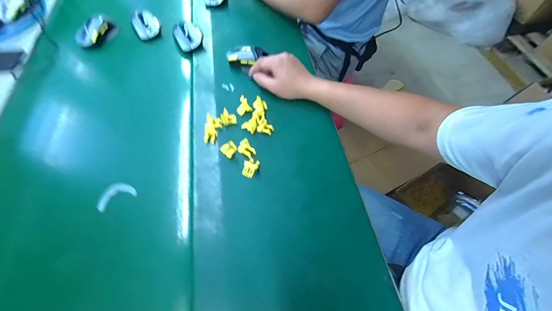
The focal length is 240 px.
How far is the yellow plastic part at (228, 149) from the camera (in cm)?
48.0
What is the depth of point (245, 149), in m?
0.468
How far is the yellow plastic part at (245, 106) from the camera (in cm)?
52.9
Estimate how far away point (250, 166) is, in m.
0.453
